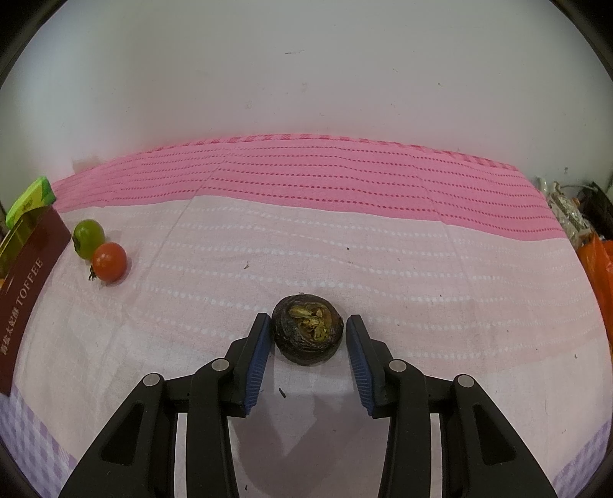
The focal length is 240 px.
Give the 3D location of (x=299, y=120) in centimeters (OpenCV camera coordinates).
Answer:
(-1.3, -18.7, 28.1)

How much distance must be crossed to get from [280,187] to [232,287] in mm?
112

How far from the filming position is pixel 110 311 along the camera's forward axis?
0.408 feet

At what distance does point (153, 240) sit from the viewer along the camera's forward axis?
16.9 cm

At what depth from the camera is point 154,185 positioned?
23.0cm

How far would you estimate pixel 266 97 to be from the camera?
0.257 m

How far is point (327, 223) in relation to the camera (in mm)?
184

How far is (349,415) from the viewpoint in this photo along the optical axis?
97 millimetres

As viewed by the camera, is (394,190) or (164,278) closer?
(164,278)

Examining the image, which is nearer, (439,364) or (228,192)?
(439,364)

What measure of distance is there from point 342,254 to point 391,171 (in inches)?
5.34

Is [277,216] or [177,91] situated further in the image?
[177,91]

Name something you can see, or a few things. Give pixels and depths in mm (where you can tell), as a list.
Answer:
- orange bag (598, 268)
- dark mangosteen (307, 330): 107 mm
- green fruit (88, 238)

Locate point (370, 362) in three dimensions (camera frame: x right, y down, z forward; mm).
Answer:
(23, 39, 80)

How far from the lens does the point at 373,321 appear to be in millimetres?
131

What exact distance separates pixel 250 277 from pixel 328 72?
0.266m

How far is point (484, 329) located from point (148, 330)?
220 millimetres

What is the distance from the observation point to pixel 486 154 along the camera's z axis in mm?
272
